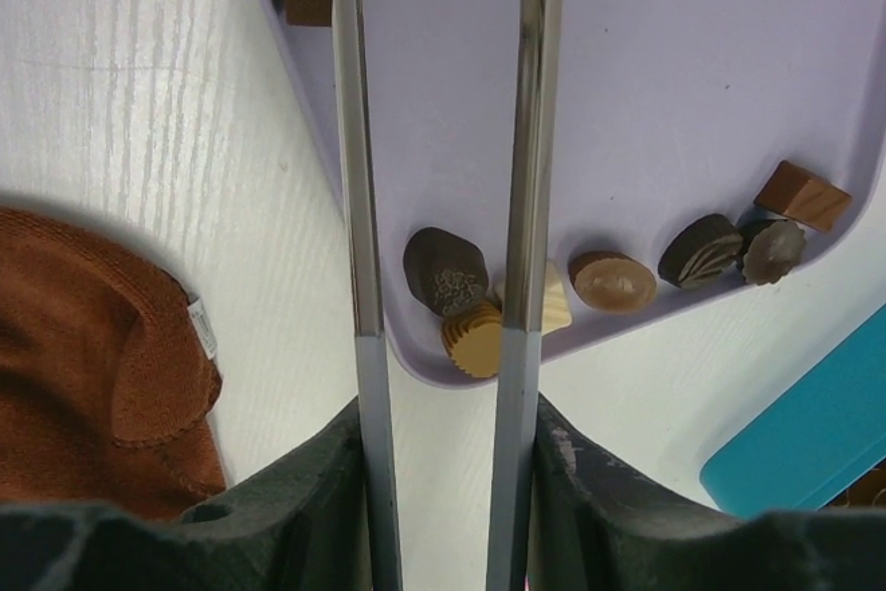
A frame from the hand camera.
1. In the picture, is moving to the reddish-brown cloth at (51,376) from the centre a move away from or towards the right edge?
Away from.
2. Moving sideways at a steady speed, the reddish-brown cloth at (51,376) would exit the picture slowest by heading which way, left or right?
Right.
3. What sign is the lilac tray at (718,83)'s horizontal offset from centre if rightward counts as positive, negative or positive?
Positive.
